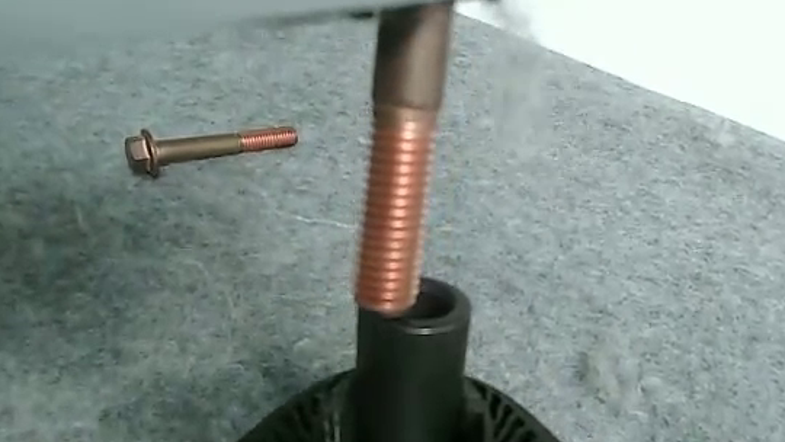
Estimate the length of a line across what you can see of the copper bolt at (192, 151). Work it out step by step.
Real span: about 5.8 cm
Edge pixels: (125, 153), (263, 150)
Span in pixels = sqrt((263 - 125)^2 + (153 - 150)^2) = 138 px
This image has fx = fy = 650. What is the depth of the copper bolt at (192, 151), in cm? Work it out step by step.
Depth = focal length * real span / span in pixels = 650 * 5.8 / 138 = 27.3 cm
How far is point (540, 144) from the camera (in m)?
0.35
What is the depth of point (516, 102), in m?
0.38
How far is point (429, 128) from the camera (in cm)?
8.7
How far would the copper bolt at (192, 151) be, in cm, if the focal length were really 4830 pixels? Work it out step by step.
Depth = focal length * real span / span in pixels = 4830 * 5.8 / 138 = 203.0 cm
